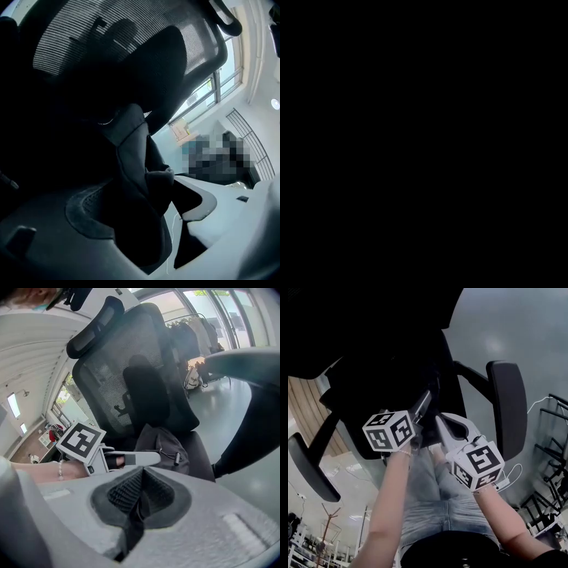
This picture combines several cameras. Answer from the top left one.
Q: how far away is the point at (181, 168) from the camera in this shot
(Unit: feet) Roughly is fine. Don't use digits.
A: seven feet
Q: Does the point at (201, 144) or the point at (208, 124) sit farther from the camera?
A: the point at (208, 124)
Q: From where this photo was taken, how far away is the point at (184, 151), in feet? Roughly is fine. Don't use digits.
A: nine feet
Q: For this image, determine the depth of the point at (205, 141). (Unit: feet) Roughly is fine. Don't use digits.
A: eight feet
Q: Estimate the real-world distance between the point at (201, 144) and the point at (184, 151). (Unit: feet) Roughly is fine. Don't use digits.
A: two feet
